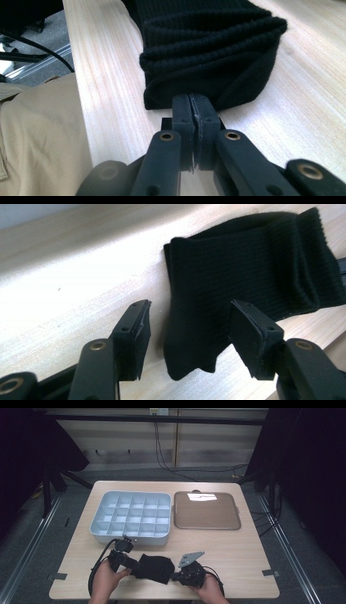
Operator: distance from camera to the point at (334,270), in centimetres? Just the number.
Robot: 13.2
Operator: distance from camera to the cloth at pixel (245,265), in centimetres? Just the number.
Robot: 12.6
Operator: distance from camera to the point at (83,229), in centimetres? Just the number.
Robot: 12.1
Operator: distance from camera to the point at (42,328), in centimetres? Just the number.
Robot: 11.4
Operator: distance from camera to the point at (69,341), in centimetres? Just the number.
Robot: 11.7
